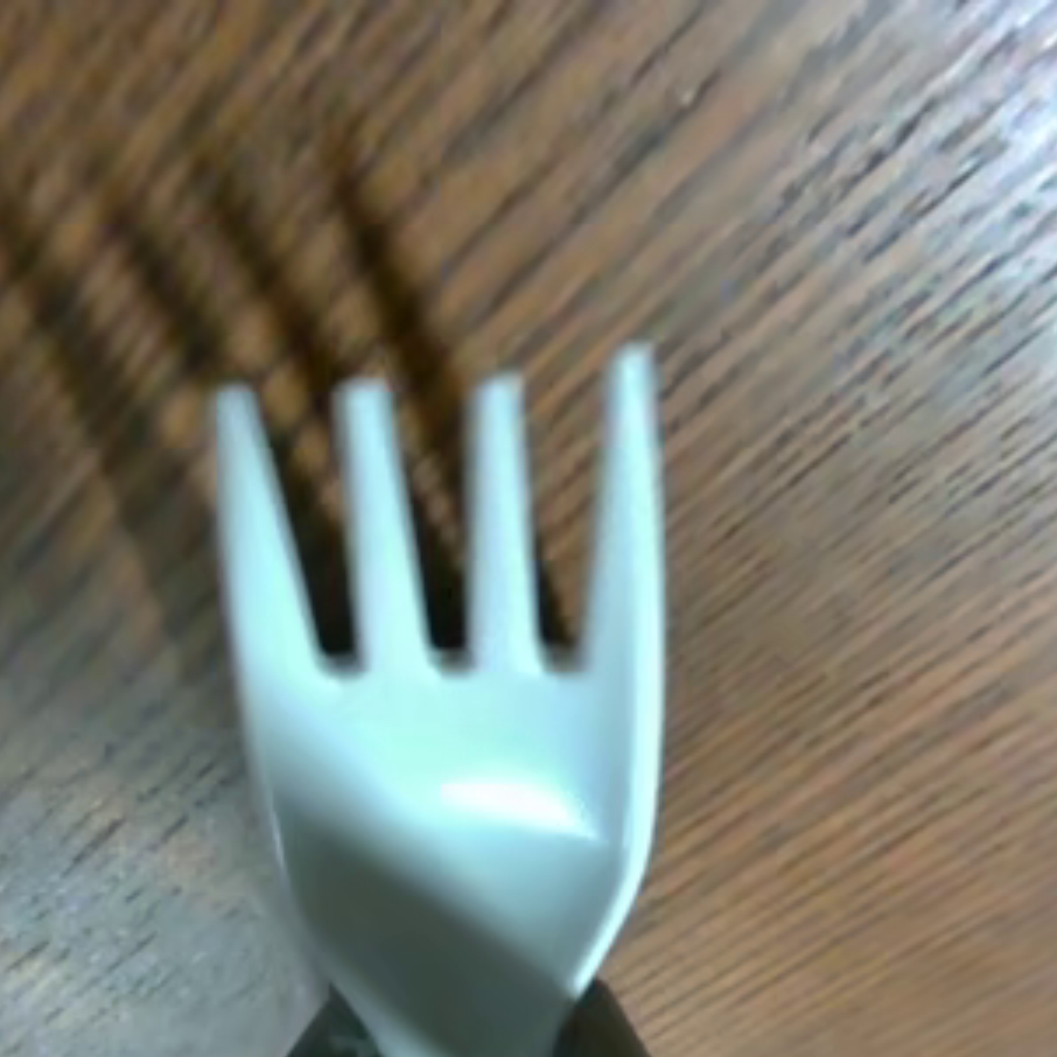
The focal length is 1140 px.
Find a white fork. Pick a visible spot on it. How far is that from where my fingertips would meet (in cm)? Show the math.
Where the fingertips would meet: at (428, 1043), depth: about 9.5 cm
White fork: at (453, 771), depth: about 7.3 cm
Forward = object depth - fingertip depth = 7.3 - 9.5 = -2.2 cm
Right of the fingertips: about 0.2 cm
Down from the fingertips: about -2.5 cm
Distance = sqrt(forward^2 + right^2 + down^2) = sqrt((-2.2)^2 + 0.2^2 + (-2.5)^2) = 3.3 cm
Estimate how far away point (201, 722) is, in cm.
7.2
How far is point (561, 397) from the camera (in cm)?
6.0
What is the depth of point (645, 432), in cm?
6.2
